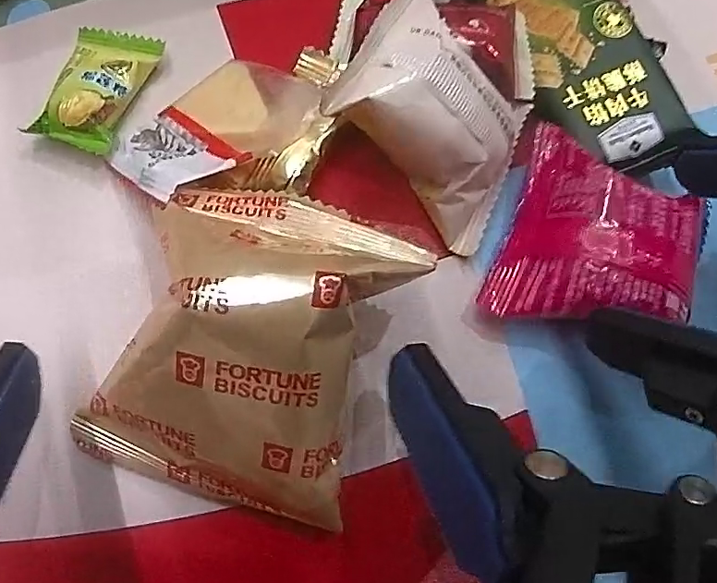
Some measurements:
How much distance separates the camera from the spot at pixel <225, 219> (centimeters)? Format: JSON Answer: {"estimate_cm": 11.7}
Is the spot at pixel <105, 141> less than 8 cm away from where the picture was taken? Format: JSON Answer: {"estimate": false}
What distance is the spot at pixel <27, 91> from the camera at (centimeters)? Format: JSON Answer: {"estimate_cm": 14.9}
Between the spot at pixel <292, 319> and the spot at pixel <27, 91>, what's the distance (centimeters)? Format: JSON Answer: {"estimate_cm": 12.4}
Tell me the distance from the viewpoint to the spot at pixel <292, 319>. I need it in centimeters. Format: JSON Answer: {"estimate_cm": 10.0}
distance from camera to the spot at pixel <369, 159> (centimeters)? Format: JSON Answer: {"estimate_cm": 15.8}
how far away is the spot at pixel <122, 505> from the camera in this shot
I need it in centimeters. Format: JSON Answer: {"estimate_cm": 12.5}
